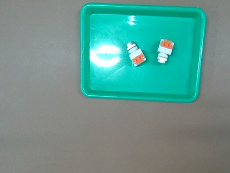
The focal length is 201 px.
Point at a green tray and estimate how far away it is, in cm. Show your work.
Pixel: (142, 92)
Endpoints: (80, 50), (202, 55)
Size in pixels = √((202 − 80)² + (55 − 50)²) = 122 px
Real size ≈ 33.8 cm
Depth = focal length × real size ÷ size in pixels = 201 × 33.8 ÷ 122 = 55.7 cm
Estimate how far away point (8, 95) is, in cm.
60.7
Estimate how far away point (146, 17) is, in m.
0.555
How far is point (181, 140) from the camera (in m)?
0.622
